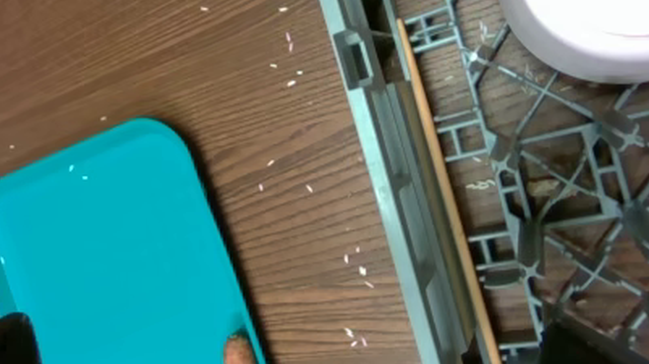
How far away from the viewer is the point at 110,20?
16.95 inches

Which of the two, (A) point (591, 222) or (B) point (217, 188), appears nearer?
(A) point (591, 222)

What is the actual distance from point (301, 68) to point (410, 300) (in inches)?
7.29

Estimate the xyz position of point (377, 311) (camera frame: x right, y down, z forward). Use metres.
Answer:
(0.038, 0.093, 0.389)

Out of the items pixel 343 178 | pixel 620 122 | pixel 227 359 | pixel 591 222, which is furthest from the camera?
pixel 227 359

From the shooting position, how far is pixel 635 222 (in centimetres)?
29.3

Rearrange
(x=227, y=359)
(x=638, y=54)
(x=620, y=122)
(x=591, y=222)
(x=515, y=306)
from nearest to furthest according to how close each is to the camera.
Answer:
1. (x=638, y=54)
2. (x=620, y=122)
3. (x=591, y=222)
4. (x=515, y=306)
5. (x=227, y=359)

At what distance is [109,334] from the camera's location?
1.612 feet

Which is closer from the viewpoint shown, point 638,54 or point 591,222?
point 638,54

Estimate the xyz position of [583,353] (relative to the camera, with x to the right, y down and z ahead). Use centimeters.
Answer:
(4.0, 2.7, 8.6)

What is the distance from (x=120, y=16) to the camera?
42.6 centimetres

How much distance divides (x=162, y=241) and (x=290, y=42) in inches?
8.05

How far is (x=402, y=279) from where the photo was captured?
0.270 metres

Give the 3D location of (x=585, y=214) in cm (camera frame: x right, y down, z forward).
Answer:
(15.3, 1.9, 32.2)

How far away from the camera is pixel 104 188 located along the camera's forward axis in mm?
462

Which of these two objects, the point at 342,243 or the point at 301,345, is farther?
the point at 301,345

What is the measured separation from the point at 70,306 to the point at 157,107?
0.751 feet

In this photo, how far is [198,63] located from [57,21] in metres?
0.160

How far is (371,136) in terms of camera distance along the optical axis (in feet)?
0.856

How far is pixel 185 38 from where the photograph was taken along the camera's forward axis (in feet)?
1.333

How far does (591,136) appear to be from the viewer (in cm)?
30.7

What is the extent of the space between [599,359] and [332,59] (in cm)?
30.7

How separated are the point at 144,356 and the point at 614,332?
37.6 cm
